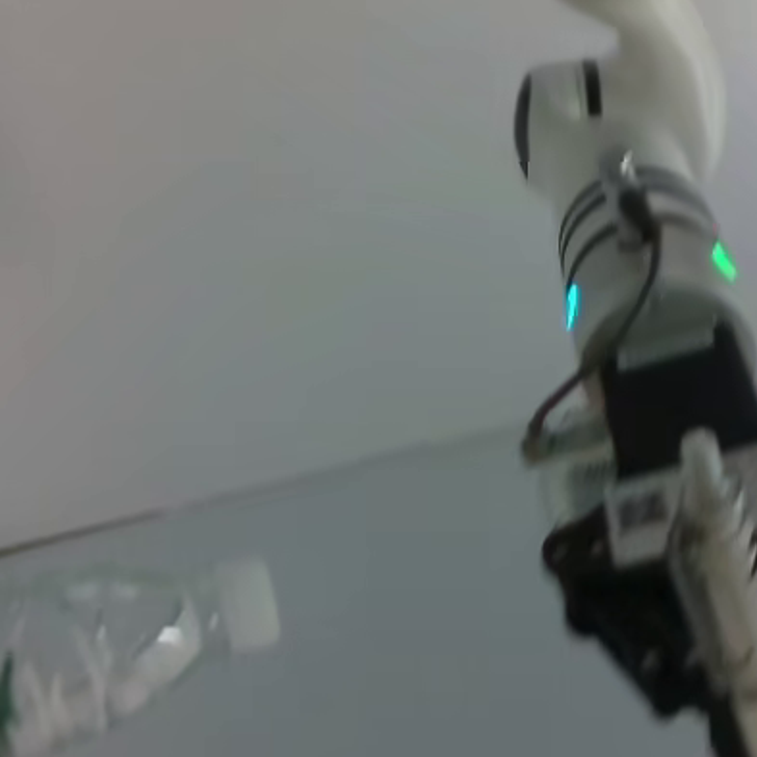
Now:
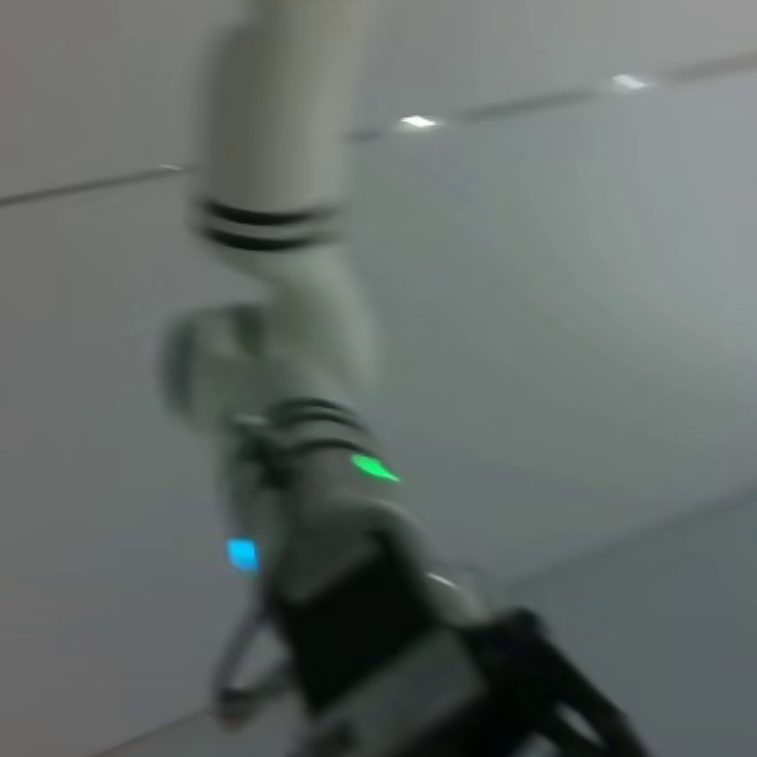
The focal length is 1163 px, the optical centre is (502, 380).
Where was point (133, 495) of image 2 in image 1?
[371, 234]
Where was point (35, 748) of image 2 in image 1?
[259, 456]
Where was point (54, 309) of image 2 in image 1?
[320, 34]
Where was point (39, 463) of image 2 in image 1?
[290, 188]
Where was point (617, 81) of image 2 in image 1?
out of view
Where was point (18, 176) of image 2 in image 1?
out of view
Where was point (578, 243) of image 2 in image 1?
out of view
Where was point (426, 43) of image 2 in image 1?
out of view
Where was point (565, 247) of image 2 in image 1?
out of view
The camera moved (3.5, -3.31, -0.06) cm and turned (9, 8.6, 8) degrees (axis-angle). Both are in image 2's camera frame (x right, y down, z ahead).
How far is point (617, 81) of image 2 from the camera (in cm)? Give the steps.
Same point in image 1: out of view, so can't triangulate
Depth ≈ 91.7 cm
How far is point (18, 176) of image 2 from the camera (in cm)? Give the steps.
Same point in image 1: out of view, so can't triangulate
Depth ≈ 73.5 cm
